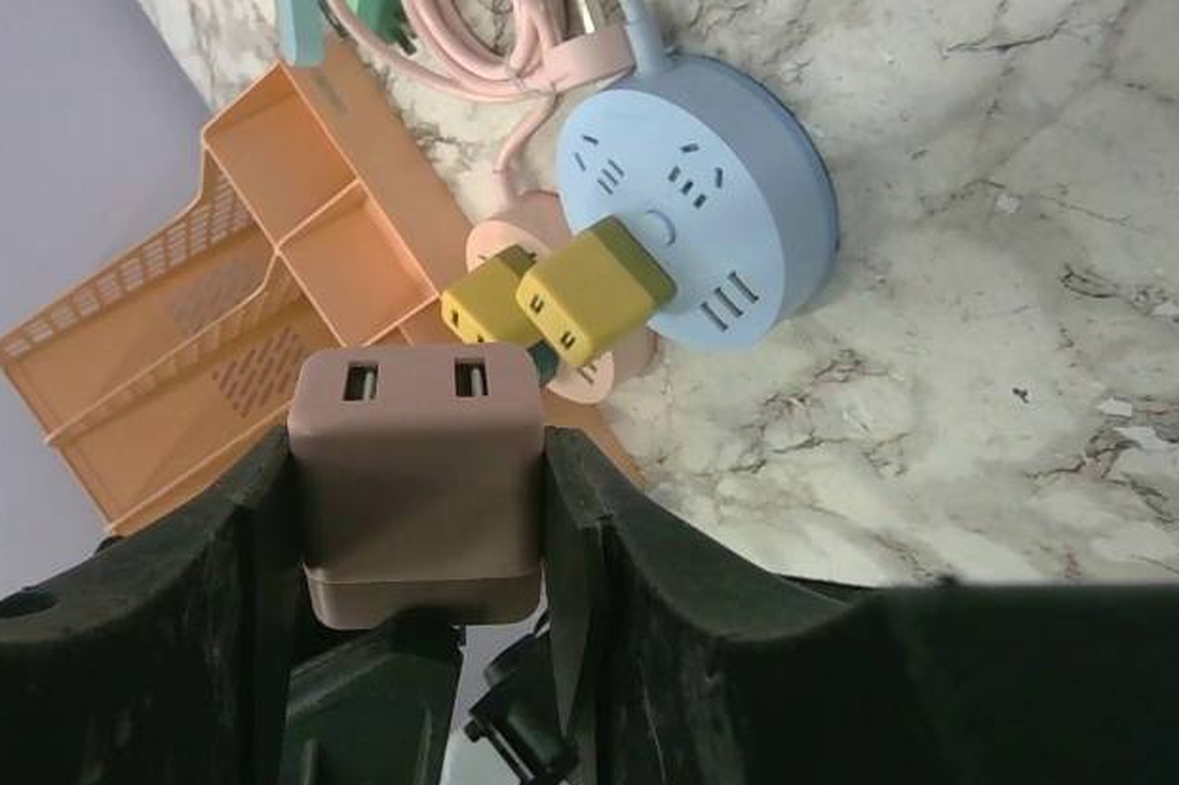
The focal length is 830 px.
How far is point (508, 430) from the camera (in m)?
0.126
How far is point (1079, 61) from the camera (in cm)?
19.2
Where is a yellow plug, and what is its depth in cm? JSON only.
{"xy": [594, 291], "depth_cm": 30.3}
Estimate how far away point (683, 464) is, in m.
0.444
